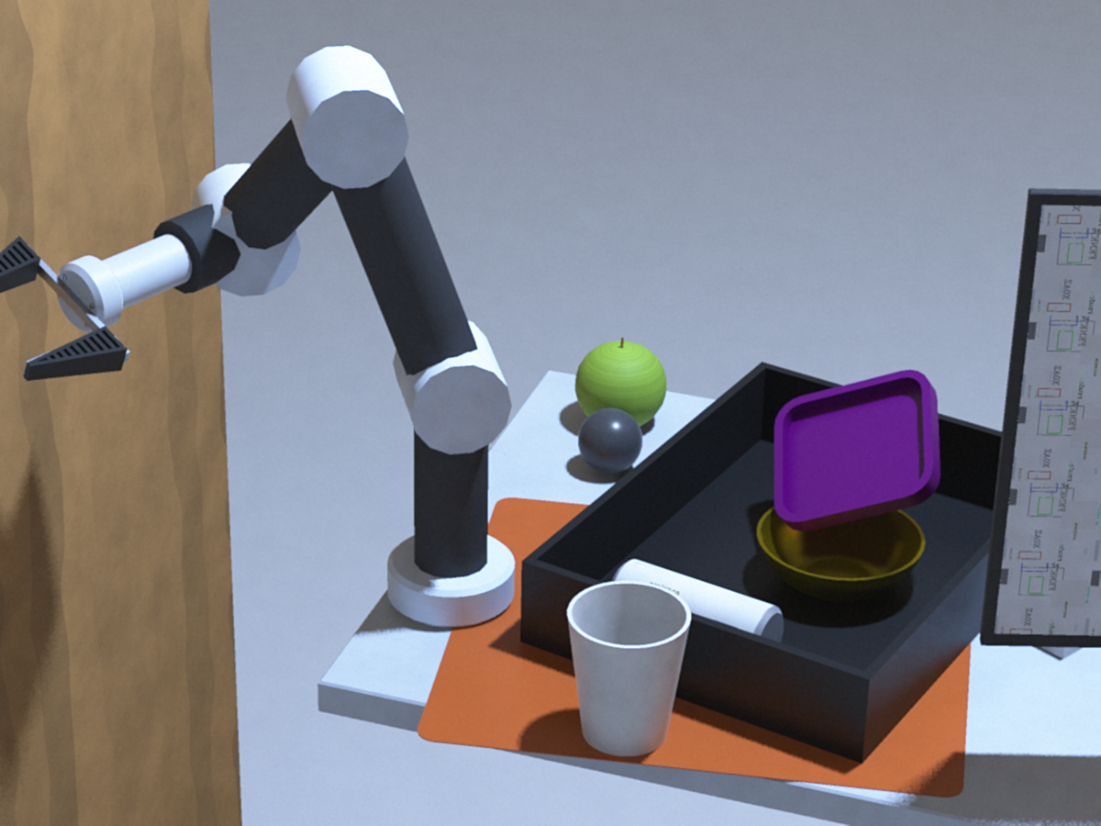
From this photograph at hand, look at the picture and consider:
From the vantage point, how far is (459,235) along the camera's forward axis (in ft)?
15.464

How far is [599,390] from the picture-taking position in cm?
252.8

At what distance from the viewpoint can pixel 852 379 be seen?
4297 mm

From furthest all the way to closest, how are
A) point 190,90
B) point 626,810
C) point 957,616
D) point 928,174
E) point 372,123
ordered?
point 928,174 > point 626,810 > point 190,90 > point 957,616 > point 372,123

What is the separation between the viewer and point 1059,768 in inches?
83.79

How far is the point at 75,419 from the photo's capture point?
250.3 cm

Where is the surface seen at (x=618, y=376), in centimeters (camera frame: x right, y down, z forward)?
(6.0, -3.2, 252.4)

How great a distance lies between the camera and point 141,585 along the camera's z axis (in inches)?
106.39

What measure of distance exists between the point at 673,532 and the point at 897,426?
0.690ft

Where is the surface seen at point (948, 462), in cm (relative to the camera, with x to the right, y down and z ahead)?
(34.1, 4.2, 245.5)

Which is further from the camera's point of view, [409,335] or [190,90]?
[190,90]

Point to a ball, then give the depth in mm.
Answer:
(610, 440), 2465 mm

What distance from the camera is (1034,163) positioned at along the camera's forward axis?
501.6 centimetres

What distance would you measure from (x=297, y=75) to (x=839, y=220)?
2.766 m

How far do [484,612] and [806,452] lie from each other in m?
0.311

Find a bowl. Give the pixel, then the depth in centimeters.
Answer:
(843, 554), 237.3 centimeters

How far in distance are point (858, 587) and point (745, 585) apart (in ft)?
0.351

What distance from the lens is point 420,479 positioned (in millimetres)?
2246

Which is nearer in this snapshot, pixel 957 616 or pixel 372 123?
pixel 372 123
